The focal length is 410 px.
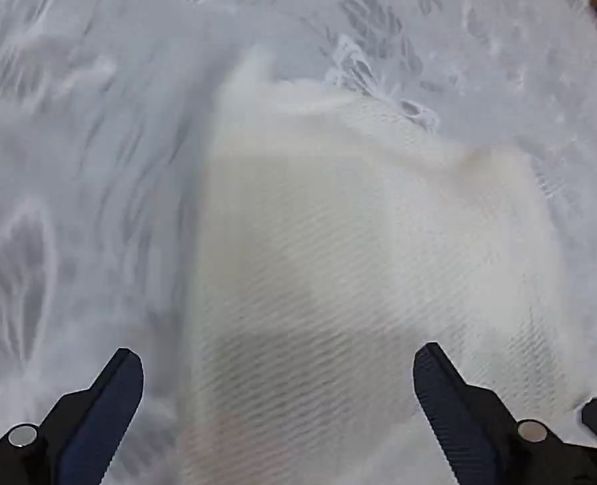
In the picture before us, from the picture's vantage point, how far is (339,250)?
175 millimetres

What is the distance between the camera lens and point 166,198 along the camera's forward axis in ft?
0.68

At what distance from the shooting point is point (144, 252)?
0.641ft

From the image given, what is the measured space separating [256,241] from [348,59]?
0.682ft

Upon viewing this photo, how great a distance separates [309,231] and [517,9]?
0.73 meters

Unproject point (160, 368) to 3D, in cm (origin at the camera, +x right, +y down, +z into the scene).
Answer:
(-6.5, 6.1, 18.4)

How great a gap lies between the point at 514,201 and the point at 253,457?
0.23 meters

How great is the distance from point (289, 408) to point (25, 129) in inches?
7.49

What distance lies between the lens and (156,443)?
172 millimetres

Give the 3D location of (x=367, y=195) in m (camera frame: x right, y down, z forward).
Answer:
(0.033, -0.022, 0.194)

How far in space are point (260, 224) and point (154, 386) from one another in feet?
0.30

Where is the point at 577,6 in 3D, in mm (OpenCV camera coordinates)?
(1050, -861, 1072)

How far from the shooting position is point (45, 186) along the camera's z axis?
178 millimetres

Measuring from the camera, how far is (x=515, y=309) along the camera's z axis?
21.0 centimetres

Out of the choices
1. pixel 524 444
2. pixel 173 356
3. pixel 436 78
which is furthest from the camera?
pixel 436 78

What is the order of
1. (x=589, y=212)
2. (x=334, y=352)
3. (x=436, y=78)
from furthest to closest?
1. (x=589, y=212)
2. (x=436, y=78)
3. (x=334, y=352)

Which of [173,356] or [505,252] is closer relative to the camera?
[173,356]

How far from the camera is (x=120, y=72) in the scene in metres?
0.21

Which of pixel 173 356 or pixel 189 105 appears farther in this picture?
pixel 189 105

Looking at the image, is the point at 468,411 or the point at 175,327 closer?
the point at 468,411

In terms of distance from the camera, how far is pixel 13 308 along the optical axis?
157 millimetres

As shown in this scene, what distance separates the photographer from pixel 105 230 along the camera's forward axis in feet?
0.62

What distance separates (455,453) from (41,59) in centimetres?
26.7
